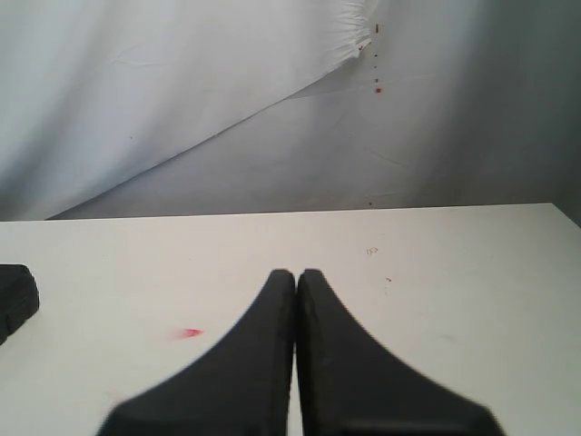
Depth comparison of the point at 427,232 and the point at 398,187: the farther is the point at 398,187.
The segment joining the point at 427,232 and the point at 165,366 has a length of 38.5 centimeters.
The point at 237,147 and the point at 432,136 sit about 40.2 centimeters from each other.
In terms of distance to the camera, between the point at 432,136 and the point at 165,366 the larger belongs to the point at 432,136.
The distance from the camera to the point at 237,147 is 94.7 centimeters.
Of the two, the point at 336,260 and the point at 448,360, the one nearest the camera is the point at 448,360.
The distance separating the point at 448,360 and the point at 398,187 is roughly 59.2 centimeters.
